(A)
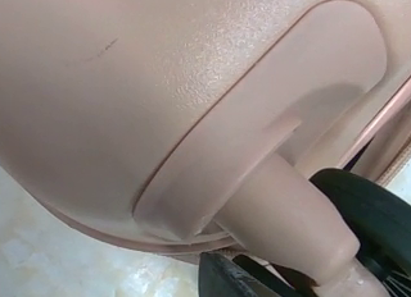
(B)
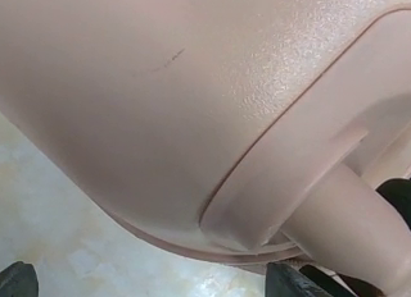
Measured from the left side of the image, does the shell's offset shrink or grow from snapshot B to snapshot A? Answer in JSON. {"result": "shrink"}
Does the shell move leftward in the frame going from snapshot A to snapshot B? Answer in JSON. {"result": "no"}
